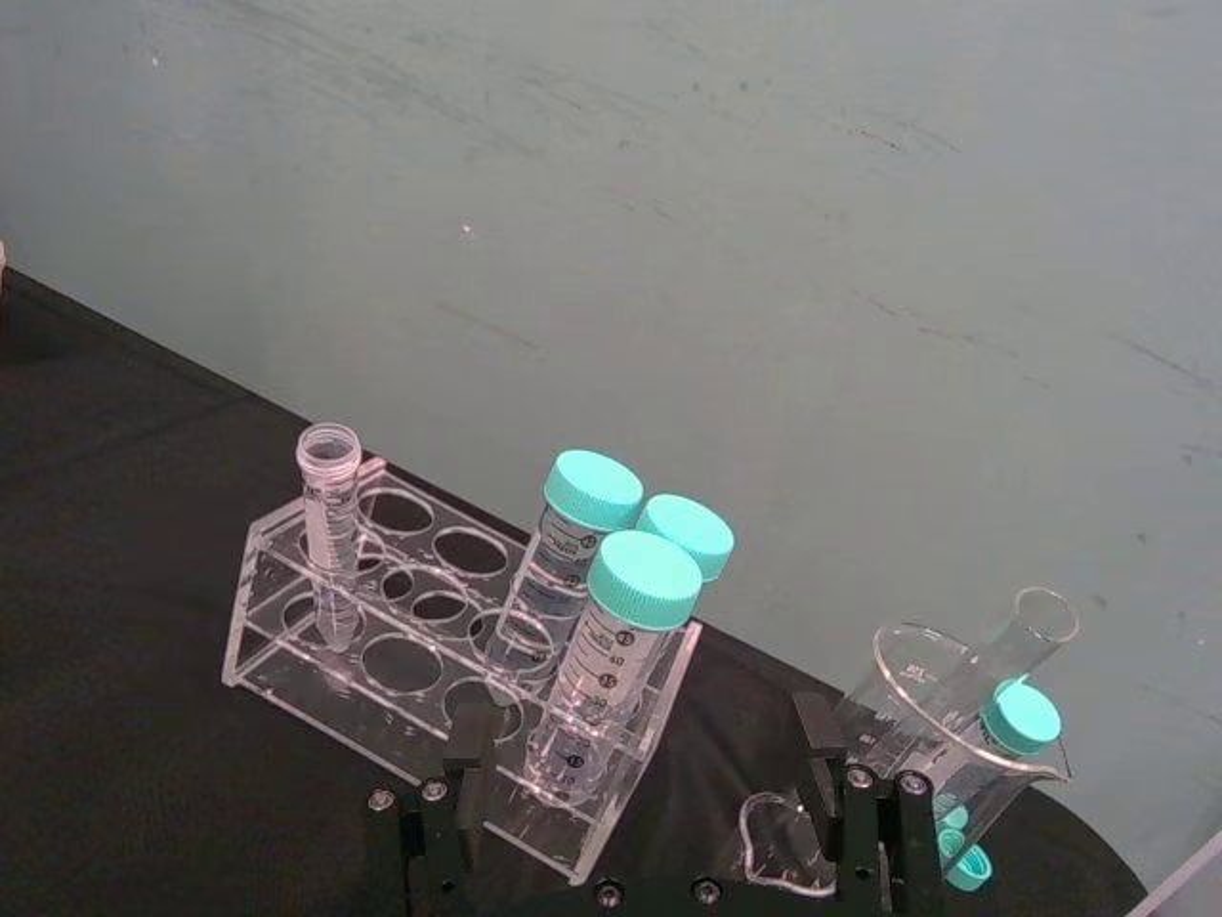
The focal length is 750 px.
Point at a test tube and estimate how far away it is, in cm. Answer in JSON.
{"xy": [329, 447], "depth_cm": 23.4}
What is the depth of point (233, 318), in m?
0.889
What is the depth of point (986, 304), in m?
0.650
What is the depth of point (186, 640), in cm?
29.5
